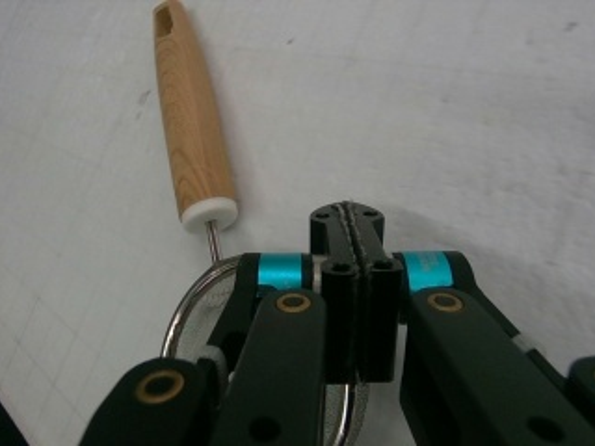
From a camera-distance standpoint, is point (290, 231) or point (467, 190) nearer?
point (467, 190)

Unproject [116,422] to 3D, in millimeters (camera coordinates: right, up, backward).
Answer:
(-22, -25, -50)

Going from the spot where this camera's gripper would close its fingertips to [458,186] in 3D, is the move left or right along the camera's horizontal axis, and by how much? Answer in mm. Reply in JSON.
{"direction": "right", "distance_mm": 35}

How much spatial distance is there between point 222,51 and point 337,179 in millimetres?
90

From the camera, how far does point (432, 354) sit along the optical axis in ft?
0.20

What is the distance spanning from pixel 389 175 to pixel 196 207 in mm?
65

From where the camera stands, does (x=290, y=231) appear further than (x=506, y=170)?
Yes

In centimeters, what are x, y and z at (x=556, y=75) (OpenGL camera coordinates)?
(6.9, 3.9, -10.6)

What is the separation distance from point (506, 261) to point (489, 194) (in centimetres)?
1.8

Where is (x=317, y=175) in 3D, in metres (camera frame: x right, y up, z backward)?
(0.007, 0.016, -0.137)

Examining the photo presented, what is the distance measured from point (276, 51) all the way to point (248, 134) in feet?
0.12

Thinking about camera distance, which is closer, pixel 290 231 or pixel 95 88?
pixel 290 231

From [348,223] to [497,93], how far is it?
2.38 inches

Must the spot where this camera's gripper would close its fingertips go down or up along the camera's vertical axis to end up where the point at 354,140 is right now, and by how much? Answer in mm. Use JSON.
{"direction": "up", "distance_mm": 34}

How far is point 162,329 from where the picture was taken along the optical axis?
15.2cm

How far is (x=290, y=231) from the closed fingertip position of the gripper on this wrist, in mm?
27

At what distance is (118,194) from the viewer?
0.19 m

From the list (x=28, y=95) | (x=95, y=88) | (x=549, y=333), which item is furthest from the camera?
(x=28, y=95)

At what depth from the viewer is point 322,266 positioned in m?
0.08

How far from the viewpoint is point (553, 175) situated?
0.331 ft

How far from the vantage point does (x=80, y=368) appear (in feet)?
0.56

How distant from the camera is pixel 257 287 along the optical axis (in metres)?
0.08

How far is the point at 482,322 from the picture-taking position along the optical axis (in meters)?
0.06

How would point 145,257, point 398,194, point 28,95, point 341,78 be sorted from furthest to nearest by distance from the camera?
point 28,95, point 145,257, point 341,78, point 398,194

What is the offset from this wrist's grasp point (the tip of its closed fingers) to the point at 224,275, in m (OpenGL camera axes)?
(-0.033, -0.010, -0.015)

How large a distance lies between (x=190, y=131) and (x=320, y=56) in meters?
0.06

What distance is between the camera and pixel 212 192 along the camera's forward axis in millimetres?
140
